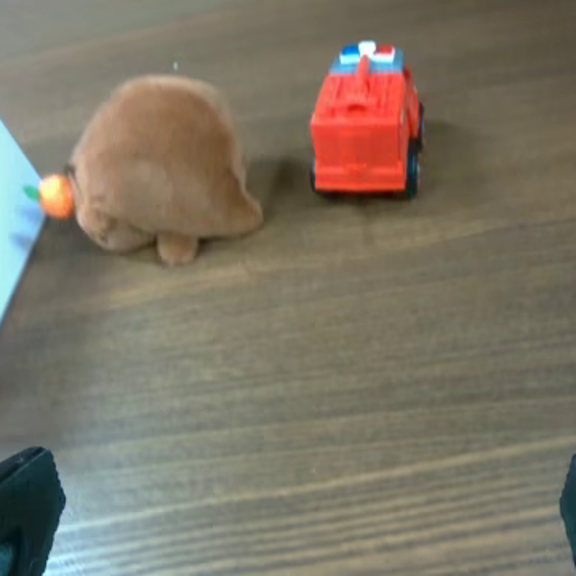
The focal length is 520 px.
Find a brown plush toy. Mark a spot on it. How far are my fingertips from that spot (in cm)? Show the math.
Where the fingertips would meet: at (309, 477), depth ~ 9.5 cm
Brown plush toy: at (149, 189), depth ~ 27.4 cm
Ahead = object depth - fingertip depth = 27.4 - 9.5 = 17.9 cm
Right of the fingertips ~ -8.5 cm
Down from the fingertips ~ -8.6 cm
Straight-line distance = sqrt(ahead**2 + right**2 + down**2) = sqrt(17.9**2 + (-8.5)**2 + (-8.6)**2) = 21.6 cm
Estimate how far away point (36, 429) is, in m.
0.252
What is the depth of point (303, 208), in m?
0.325
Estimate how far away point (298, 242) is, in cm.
30.7
